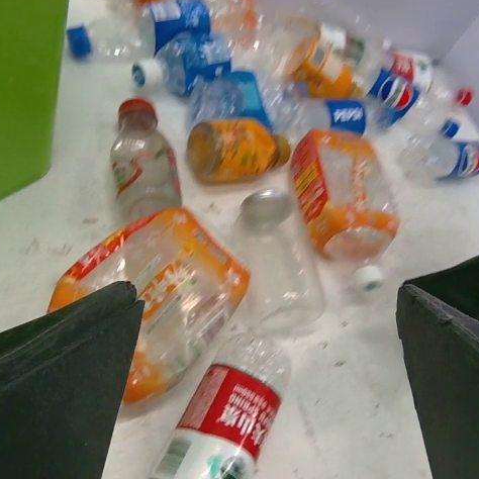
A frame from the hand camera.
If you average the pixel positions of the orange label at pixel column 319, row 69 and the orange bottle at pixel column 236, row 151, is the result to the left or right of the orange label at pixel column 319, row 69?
left

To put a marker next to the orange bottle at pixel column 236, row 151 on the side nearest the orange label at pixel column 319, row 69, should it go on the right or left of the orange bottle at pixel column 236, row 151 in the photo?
right

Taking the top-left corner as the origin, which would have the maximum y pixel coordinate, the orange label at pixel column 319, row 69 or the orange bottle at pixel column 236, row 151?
the orange bottle

